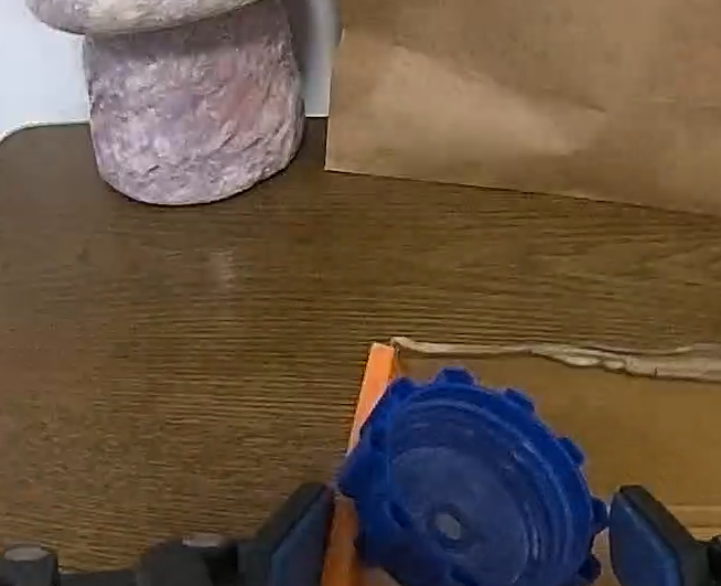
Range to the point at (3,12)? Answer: about 18 in
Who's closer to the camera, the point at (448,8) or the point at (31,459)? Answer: the point at (31,459)
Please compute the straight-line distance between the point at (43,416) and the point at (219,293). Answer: about 3 in
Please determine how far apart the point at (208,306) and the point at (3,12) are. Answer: about 11 in
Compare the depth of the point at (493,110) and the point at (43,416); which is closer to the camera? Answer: the point at (43,416)
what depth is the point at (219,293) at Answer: about 13 in
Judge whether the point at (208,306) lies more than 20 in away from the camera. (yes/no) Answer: no
